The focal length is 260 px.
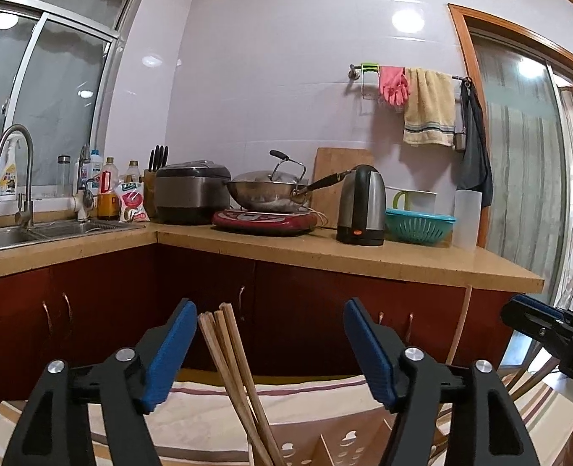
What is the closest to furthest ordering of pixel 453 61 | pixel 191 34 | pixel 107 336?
pixel 107 336 < pixel 453 61 < pixel 191 34

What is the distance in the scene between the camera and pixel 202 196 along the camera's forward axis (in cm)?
88.1

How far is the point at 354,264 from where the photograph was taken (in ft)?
1.82

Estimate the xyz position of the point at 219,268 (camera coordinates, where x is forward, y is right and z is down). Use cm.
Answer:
(68.5, -18.3, 9.7)

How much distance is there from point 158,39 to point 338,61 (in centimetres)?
110.8

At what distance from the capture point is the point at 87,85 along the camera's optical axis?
922 mm

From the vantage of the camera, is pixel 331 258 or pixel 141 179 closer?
pixel 331 258

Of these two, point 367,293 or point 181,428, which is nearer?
point 181,428

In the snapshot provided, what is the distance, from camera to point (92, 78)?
0.93 metres

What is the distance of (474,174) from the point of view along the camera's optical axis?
2.614ft

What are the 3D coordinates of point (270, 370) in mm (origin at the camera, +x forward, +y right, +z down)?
(650, -39, 384)

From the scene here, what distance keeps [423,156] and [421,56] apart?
1.683 ft

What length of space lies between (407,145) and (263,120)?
27.02 inches

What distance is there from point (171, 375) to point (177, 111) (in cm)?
162.6

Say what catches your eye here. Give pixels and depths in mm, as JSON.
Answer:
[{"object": "kettle", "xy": [361, 206], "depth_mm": 681}, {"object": "striped cloth", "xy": [204, 420], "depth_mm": 287}, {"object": "wok", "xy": [271, 191], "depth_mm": 818}, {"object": "counter", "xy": [355, 256], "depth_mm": 566}]

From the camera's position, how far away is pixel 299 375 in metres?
0.62

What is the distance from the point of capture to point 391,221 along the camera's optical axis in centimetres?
83.1

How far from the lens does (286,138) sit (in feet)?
3.79
